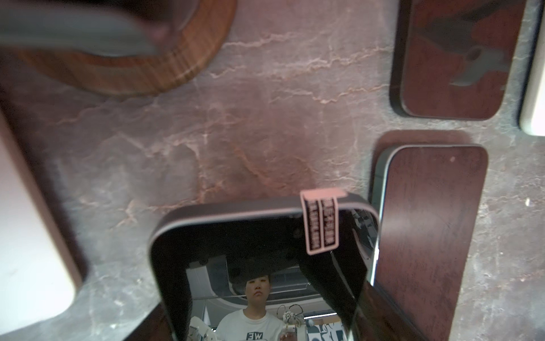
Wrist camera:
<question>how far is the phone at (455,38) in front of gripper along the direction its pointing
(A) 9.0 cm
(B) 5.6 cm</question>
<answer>B</answer>
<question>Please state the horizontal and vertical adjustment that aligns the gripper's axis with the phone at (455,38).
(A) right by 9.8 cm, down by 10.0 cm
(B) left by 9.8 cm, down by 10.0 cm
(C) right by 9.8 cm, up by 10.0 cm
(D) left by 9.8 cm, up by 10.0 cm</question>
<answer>C</answer>
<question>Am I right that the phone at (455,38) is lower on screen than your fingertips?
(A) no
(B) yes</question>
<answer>A</answer>
